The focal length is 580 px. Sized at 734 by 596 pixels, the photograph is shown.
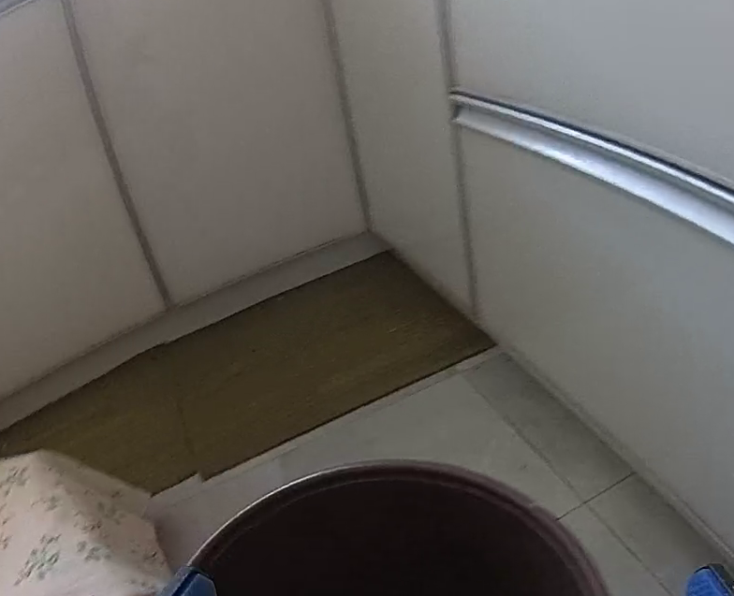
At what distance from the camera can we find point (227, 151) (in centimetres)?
95.4

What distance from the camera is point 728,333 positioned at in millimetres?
364

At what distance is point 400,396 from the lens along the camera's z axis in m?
0.83

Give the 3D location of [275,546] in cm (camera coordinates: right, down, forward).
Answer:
(-6.4, 15.9, 35.0)

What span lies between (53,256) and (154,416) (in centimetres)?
33.2

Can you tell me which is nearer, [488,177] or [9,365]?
[488,177]

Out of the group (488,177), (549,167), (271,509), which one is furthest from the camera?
(488,177)

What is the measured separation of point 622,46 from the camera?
37.3 cm

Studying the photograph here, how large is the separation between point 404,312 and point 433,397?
0.23 meters

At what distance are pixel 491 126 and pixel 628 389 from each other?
308 mm

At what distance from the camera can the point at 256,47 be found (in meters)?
0.89

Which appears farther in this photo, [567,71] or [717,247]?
[567,71]

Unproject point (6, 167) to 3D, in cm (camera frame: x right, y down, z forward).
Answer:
(-59.1, -24.0, 79.8)

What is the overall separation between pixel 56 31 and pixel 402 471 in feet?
2.79

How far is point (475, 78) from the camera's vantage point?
58.5 cm

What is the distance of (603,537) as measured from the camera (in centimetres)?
56.1

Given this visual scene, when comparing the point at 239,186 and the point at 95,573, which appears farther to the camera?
the point at 239,186

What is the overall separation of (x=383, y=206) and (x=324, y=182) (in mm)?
124

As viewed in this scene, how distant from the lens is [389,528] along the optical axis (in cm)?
36.3

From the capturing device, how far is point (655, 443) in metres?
0.49

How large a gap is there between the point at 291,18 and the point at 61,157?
0.43 metres

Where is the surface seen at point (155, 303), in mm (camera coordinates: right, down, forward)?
(-390, -3, 1022)

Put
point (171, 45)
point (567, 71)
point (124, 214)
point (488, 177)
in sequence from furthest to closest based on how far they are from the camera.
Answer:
1. point (124, 214)
2. point (171, 45)
3. point (488, 177)
4. point (567, 71)
